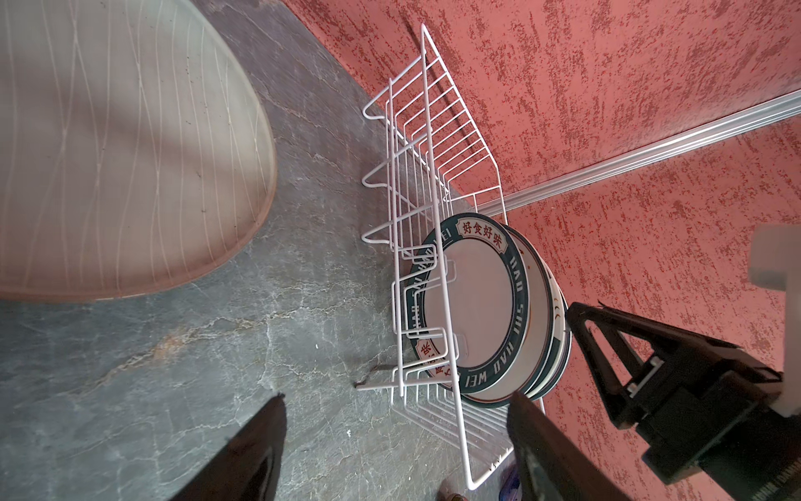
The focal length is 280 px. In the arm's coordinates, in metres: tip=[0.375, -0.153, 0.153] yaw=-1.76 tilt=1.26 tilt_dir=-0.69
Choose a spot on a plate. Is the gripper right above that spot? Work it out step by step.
Plate: at (488, 287)
Where the gripper would land: (196, 413)
Error right in the image ~ 0.190 m
Error up in the image ~ 0.108 m
Image right, in the arm's axes = (cos(yaw), sin(yaw)) = (cos(-1.76), sin(-1.76)) = (-0.188, -0.982)
Image up, in the arm's axes = (-sin(yaw), cos(yaw)) = (0.982, -0.188)
Move = error right * image right + error up * image up = 0.190 * (-0.188, -0.982) + 0.108 * (0.982, -0.188) = (0.070, -0.207) m
New position = tip + move = (0.375, -0.153) + (0.070, -0.207) = (0.445, -0.360) m
Distance to move = sqrt(0.070**2 + (-0.207)**2) = 0.219 m
Lined up (within 0.02 m)? 0.219 >= 0.02, so no
